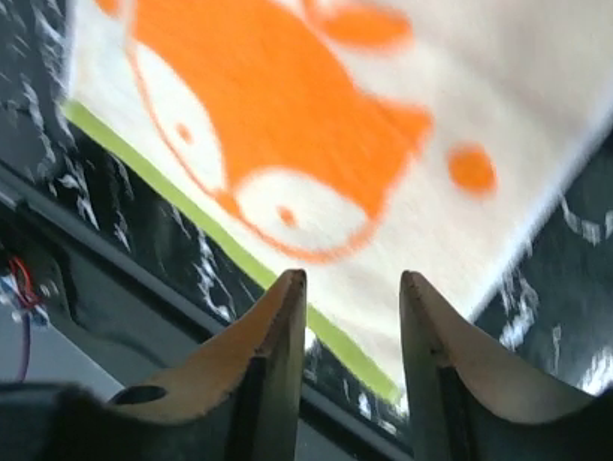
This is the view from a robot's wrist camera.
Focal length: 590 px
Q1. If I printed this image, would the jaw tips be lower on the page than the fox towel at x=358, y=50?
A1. yes

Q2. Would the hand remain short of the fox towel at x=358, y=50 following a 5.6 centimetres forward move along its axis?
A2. yes

